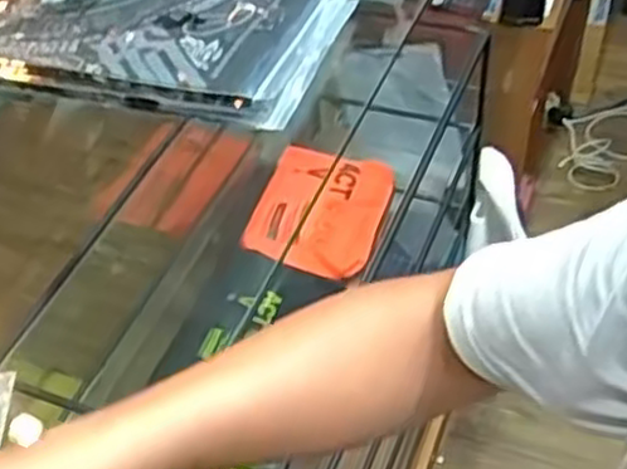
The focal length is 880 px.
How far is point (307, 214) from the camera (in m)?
1.463
